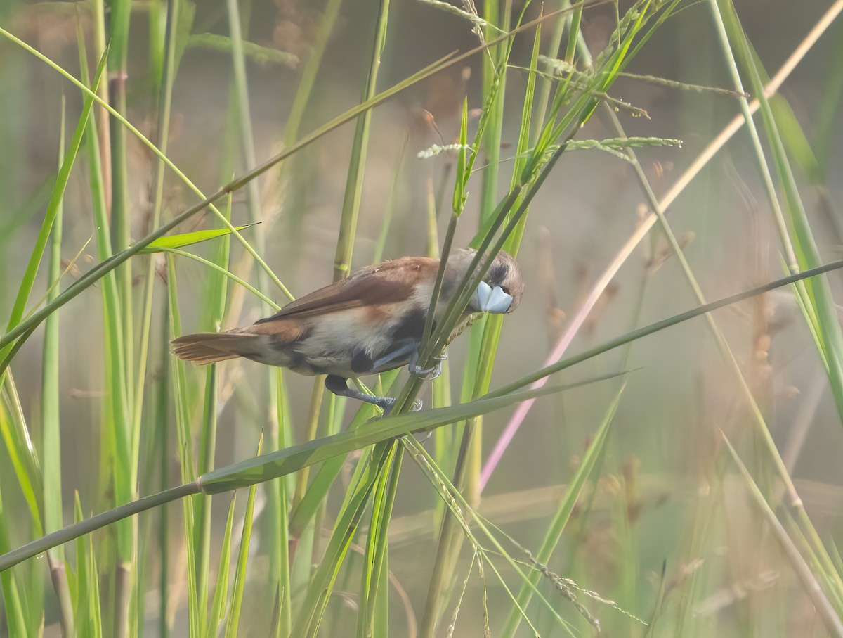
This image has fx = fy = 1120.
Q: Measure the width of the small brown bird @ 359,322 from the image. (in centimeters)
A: 4.4
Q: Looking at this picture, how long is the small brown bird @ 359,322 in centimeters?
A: 11.2
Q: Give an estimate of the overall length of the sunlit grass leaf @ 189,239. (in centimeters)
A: 3.6
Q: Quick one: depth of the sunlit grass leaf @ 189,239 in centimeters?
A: 32.4
